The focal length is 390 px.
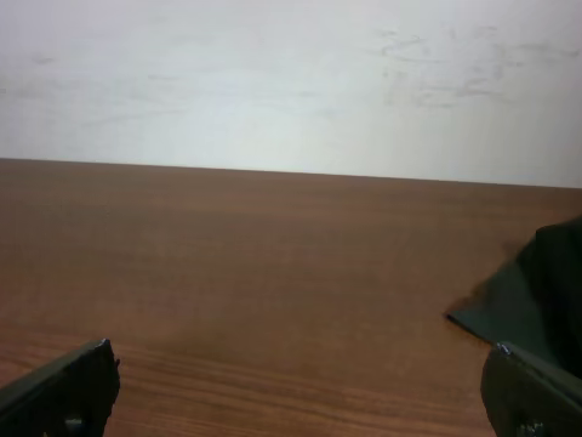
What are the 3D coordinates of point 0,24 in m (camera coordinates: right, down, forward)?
(-0.457, -0.305, 0.624)

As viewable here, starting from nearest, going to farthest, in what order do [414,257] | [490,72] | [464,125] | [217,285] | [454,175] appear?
[217,285] < [414,257] < [490,72] < [464,125] < [454,175]

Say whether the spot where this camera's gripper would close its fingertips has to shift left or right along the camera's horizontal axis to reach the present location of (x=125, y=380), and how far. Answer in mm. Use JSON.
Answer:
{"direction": "left", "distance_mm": 127}

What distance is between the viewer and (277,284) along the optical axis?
0.394 metres

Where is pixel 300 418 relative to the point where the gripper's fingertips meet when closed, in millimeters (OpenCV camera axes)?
(4, 101, 172)

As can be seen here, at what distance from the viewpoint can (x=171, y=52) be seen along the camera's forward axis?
1.941ft

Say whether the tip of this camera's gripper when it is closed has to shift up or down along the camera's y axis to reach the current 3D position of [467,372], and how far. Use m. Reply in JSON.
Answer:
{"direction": "down", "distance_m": 0.082}

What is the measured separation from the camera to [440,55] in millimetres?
524

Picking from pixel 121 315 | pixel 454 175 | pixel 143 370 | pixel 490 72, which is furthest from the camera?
pixel 454 175

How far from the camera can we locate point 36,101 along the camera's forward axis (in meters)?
0.674

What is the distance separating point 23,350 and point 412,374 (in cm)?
31.6

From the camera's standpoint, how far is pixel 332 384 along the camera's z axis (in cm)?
29.0

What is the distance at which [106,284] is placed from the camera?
402mm

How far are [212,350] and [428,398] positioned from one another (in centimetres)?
16.9

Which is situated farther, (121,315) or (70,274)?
(70,274)

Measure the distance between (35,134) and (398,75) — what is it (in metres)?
0.626

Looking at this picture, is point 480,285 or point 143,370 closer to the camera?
point 143,370

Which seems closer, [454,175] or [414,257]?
[414,257]

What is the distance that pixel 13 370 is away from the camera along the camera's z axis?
310 mm

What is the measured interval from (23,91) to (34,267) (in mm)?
398

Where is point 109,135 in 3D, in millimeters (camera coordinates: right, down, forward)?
(-309, -142, 676)

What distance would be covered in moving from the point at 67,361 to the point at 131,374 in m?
0.256

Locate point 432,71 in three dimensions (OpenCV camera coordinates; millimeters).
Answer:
(195, -203, 535)

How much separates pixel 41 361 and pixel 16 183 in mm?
434

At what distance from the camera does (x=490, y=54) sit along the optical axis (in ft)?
1.681

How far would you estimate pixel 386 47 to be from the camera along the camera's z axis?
0.533 m

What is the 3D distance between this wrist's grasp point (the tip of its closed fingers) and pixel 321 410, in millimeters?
202
